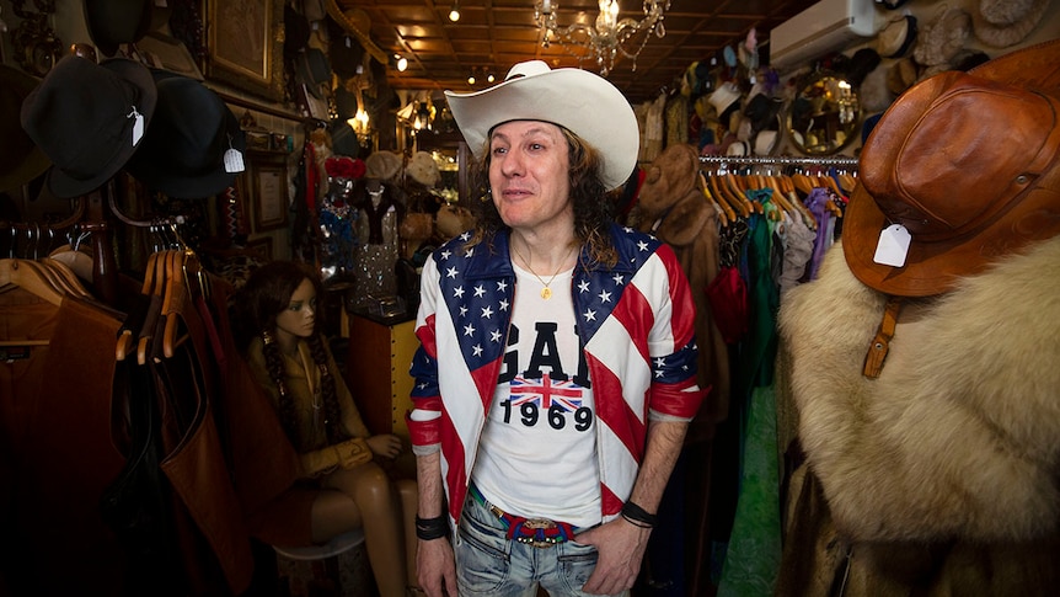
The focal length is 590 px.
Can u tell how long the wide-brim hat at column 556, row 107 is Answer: 14.8 inches
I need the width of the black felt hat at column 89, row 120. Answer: 9.7 inches
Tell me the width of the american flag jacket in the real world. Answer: 21.0 inches
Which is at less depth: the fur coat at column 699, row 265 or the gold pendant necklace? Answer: The gold pendant necklace
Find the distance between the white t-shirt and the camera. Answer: 43.3 inches
